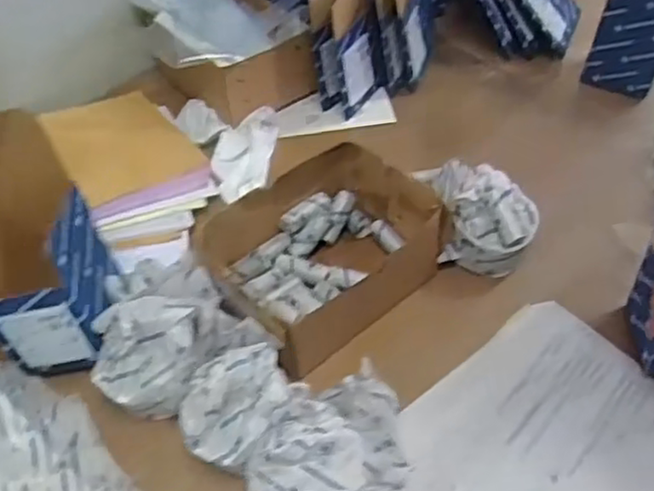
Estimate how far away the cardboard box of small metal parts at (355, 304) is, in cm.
69.3
